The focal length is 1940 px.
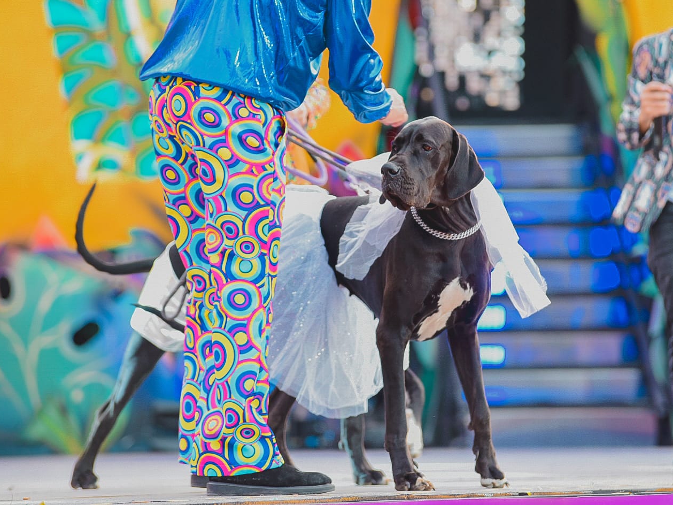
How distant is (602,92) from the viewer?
1373cm

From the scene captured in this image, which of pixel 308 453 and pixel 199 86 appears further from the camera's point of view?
pixel 308 453

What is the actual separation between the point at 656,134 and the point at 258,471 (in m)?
3.44

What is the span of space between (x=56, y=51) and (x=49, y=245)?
1194 millimetres

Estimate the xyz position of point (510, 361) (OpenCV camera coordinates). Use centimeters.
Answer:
(107, 68, 1197)

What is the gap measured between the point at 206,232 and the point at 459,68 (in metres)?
13.2

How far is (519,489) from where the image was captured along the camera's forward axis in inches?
203

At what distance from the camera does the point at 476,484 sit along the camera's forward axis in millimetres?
6060

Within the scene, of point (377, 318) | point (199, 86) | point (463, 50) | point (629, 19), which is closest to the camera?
point (199, 86)

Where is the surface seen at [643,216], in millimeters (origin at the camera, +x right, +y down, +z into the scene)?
(1242, -146, 7824)

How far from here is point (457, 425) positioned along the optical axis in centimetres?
1121

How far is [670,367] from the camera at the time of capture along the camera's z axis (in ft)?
25.5

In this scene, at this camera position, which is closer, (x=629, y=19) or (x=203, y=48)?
(x=203, y=48)

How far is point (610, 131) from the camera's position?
13.6m

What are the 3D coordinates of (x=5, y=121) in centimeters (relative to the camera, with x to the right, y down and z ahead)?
(-197, -78, 1153)

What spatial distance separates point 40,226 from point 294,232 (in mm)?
4829

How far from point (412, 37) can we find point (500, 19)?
226 inches

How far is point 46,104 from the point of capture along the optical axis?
38.1 feet

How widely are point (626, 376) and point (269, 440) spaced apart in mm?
6627

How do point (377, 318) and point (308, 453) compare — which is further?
point (308, 453)

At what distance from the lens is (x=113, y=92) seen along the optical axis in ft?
38.7

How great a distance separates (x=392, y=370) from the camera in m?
5.68

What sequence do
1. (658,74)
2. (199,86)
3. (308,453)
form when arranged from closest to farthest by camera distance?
(199,86), (658,74), (308,453)
